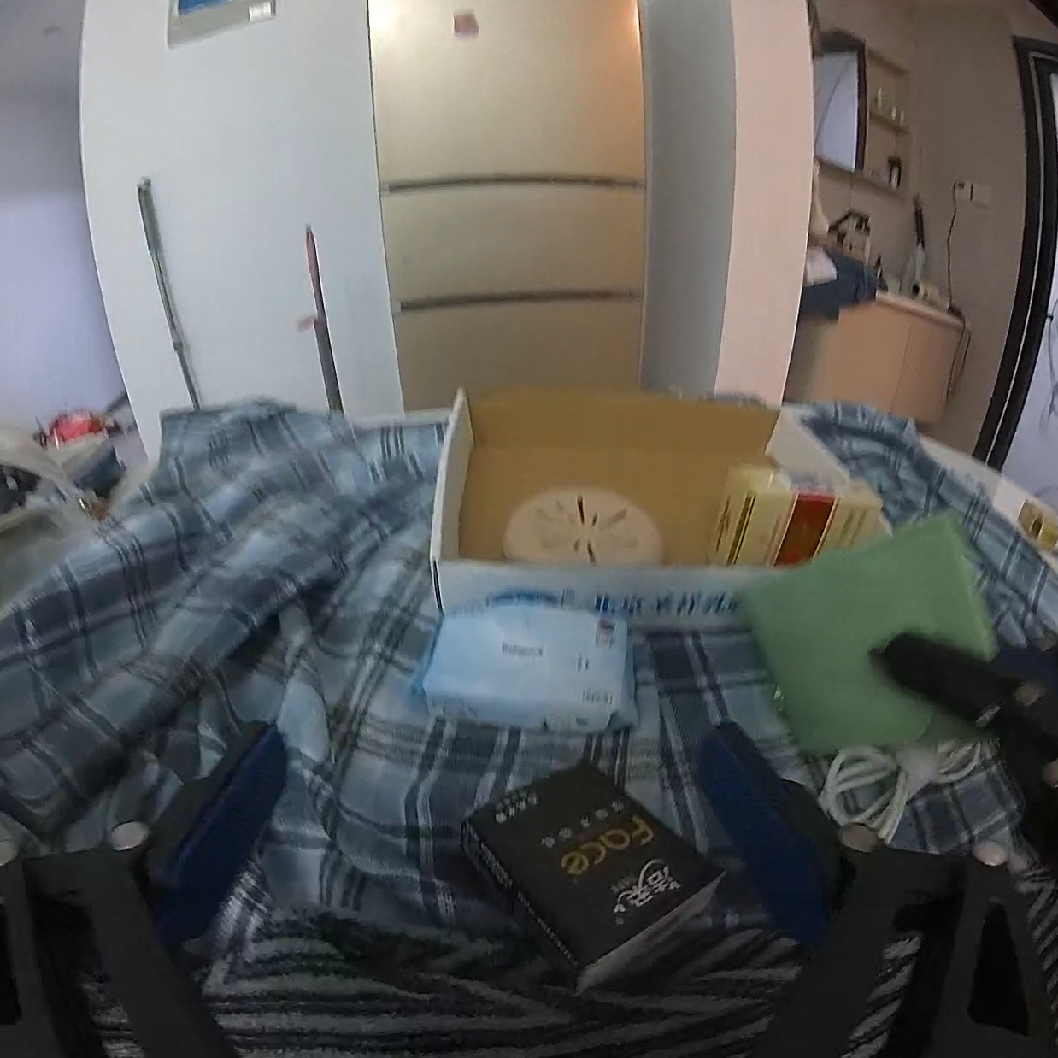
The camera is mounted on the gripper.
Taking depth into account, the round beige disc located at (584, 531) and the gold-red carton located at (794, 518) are 11 cm apart.
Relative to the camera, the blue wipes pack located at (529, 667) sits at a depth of 19 cm.
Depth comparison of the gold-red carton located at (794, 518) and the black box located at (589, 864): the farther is the gold-red carton.
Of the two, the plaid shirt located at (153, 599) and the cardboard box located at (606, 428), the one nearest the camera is the plaid shirt.
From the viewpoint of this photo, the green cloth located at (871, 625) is 15 cm away.
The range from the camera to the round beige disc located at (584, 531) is 26 cm.
